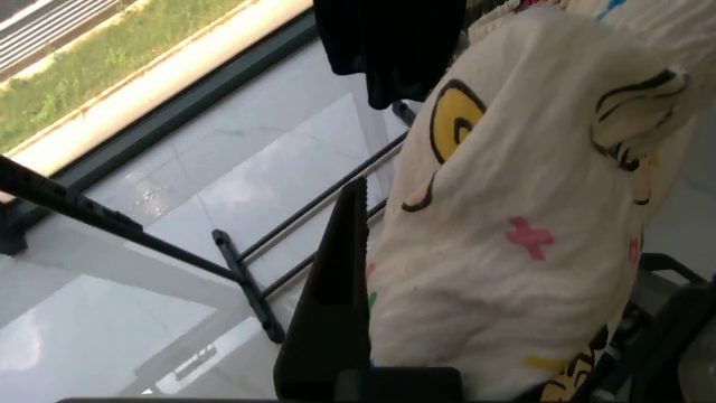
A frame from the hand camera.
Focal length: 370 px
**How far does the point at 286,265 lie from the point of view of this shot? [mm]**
927 millimetres.

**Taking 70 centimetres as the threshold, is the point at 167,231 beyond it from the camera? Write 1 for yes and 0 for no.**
1

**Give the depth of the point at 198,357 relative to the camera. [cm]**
84.8 centimetres.

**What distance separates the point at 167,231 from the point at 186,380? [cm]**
38.0 centimetres.

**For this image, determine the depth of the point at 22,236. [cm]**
99.4 centimetres.

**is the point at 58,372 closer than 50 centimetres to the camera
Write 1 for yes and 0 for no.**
0

